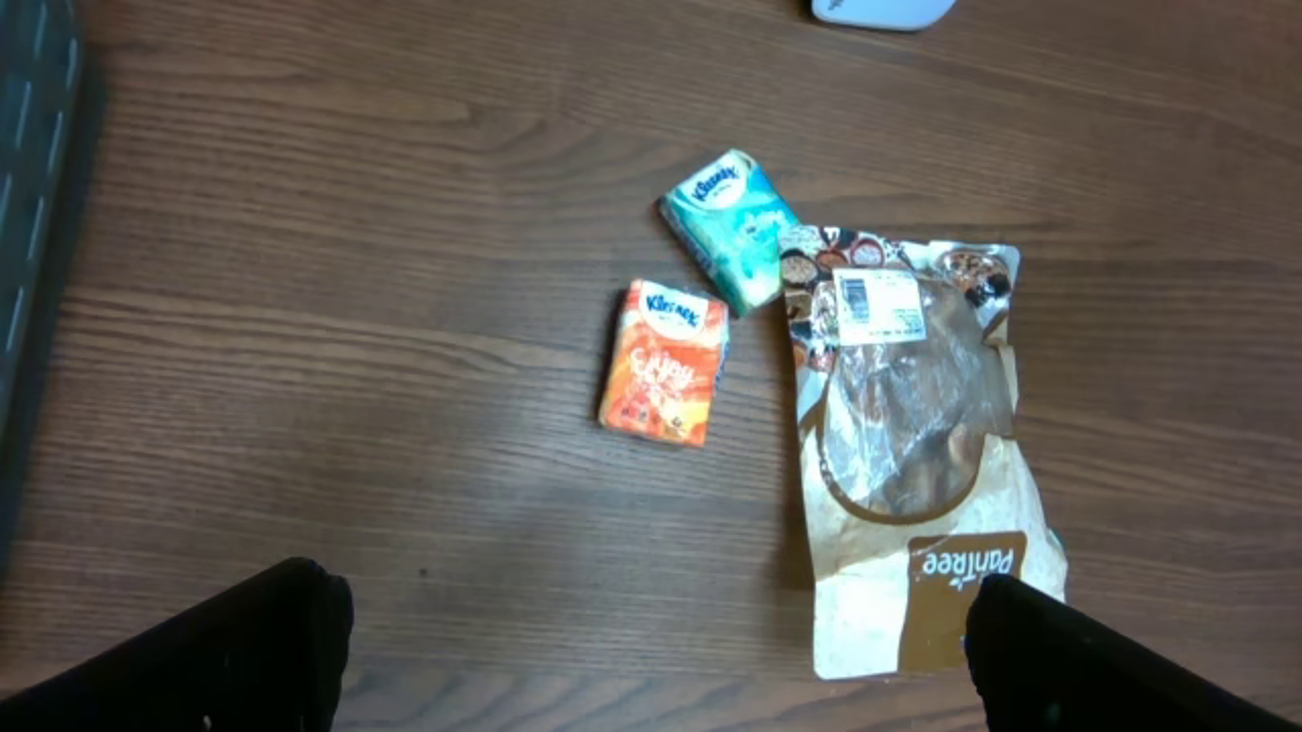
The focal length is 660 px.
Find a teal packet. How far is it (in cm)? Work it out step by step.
Pixel: (729, 216)
Edges: (698, 173), (780, 287)
Apparent span = sqrt((780 - 698)**2 + (287 - 173)**2) = 140 px
Actual span ~ 7.3 cm
Depth = focal length * actual span / apparent span = 660 * 7.3 / 140 = 34.4 cm
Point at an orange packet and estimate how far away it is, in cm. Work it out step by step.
Pixel: (672, 342)
Edges: (648, 435), (683, 293)
Apparent span = sqrt((683 - 648)**2 + (435 - 293)**2) = 146 px
Actual span ~ 7.1 cm
Depth = focal length * actual span / apparent span = 660 * 7.1 / 146 = 32.1 cm
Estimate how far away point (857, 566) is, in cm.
30.7
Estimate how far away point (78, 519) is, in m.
0.282
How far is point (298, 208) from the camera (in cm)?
31.8
